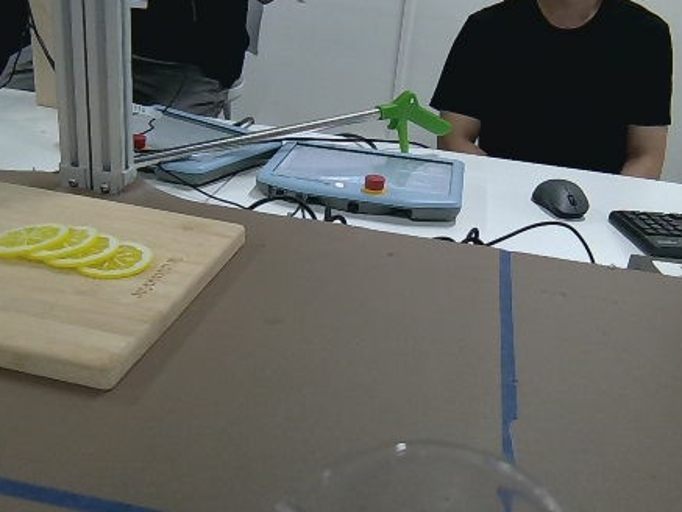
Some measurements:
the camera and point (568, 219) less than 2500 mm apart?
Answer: Yes.
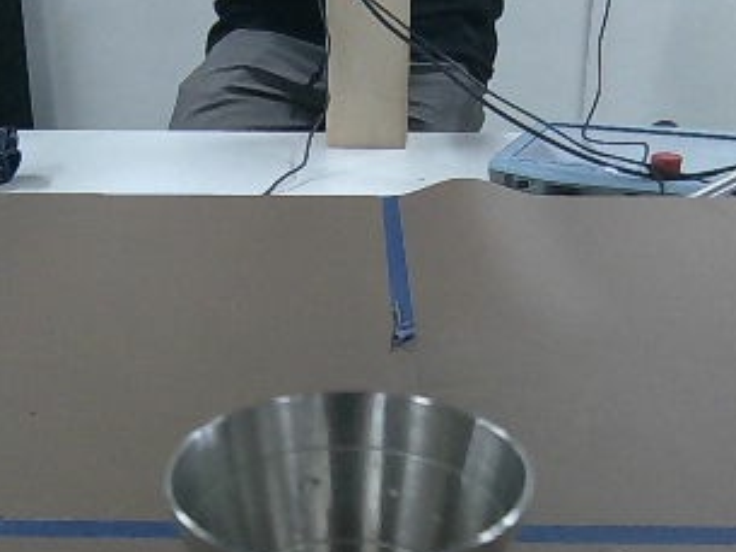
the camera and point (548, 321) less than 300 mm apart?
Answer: No.
